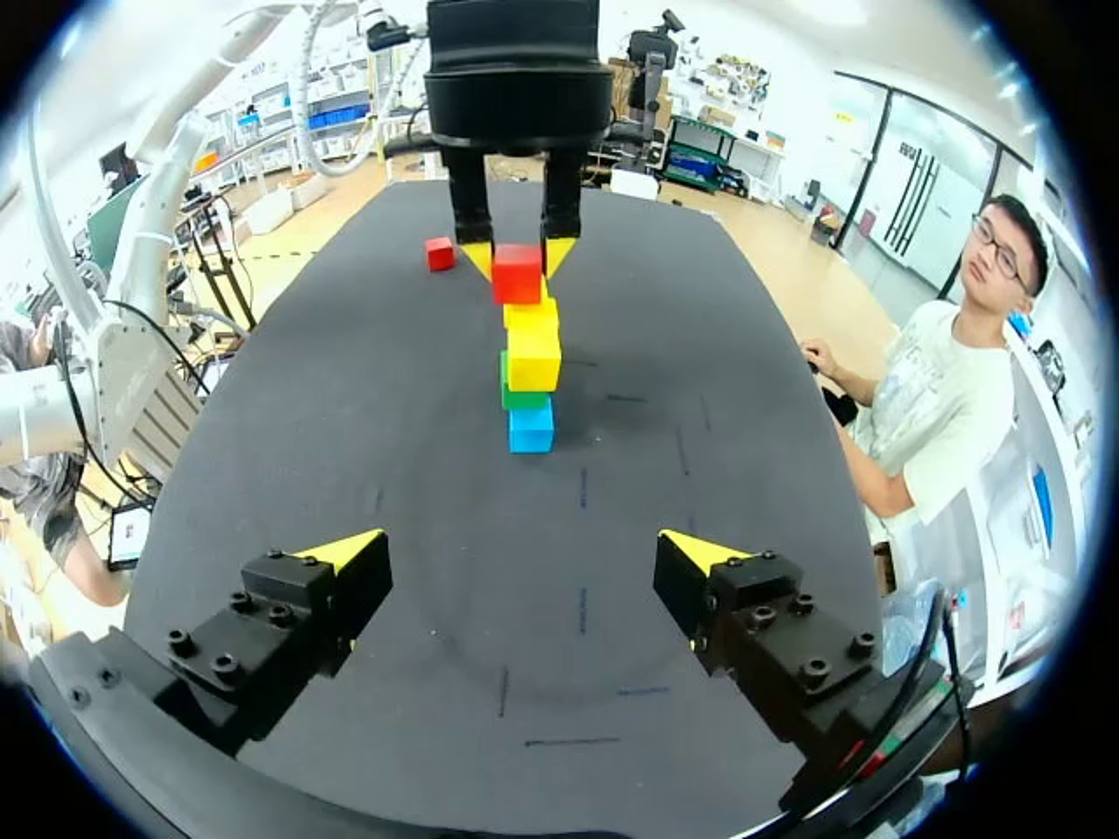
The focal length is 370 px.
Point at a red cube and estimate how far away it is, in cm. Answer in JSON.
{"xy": [518, 263], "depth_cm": 21.4}
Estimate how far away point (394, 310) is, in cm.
36.7
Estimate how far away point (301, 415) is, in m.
0.278
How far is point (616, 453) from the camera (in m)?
0.278
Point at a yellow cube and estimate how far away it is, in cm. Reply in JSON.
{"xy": [534, 353], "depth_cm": 21.4}
